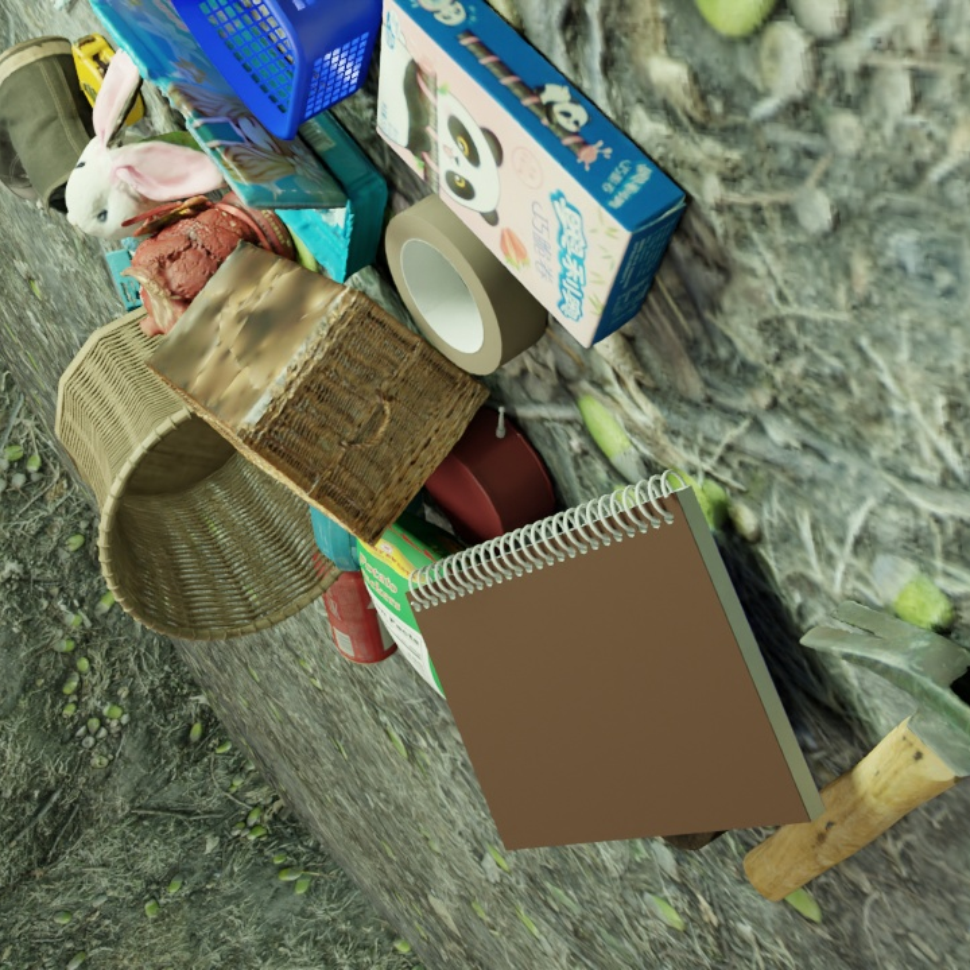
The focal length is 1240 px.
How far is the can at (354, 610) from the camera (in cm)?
111.8
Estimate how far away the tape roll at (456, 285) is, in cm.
63.5
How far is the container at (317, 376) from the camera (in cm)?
74.9
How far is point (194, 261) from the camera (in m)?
0.80
